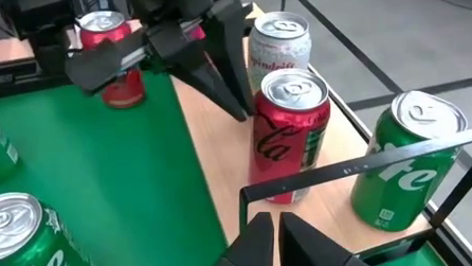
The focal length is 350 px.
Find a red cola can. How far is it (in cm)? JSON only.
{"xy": [290, 131], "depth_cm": 26.8}
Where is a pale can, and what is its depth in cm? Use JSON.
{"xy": [280, 45], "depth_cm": 33.1}
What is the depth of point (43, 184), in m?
0.413
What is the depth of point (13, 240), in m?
0.230
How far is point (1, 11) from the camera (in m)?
0.459
